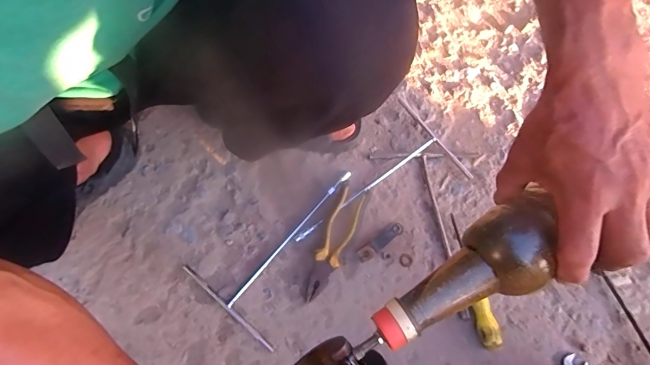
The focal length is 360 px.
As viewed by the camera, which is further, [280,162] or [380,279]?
[280,162]

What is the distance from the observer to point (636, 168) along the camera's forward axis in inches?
9.43

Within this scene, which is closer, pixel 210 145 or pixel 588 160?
pixel 588 160

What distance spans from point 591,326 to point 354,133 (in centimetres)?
47.0

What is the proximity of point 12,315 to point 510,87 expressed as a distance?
2.497 ft

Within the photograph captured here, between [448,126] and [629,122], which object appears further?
[448,126]

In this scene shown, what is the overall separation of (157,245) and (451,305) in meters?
0.474

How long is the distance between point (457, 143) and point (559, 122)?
39.5 cm

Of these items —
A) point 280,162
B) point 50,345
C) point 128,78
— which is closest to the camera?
point 50,345

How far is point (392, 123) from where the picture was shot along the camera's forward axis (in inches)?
25.59

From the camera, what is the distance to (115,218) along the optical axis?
59.5cm

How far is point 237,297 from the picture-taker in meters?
0.559

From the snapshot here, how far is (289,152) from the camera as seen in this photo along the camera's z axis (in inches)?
24.97

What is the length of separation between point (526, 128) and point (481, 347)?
1.276ft

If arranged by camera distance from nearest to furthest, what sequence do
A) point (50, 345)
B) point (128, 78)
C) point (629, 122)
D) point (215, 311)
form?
1. point (629, 122)
2. point (50, 345)
3. point (128, 78)
4. point (215, 311)

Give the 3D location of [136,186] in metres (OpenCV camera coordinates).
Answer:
(-0.318, 0.008, 0.608)

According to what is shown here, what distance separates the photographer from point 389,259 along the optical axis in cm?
58.0

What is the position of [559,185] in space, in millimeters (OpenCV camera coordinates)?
(166, 2, 262)

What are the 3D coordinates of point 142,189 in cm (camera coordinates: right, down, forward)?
(-30.8, 1.2, 60.8)

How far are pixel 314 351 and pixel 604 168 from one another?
275 mm

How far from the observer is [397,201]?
618mm

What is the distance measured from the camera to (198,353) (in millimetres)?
533

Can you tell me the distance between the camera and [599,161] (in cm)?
24.1
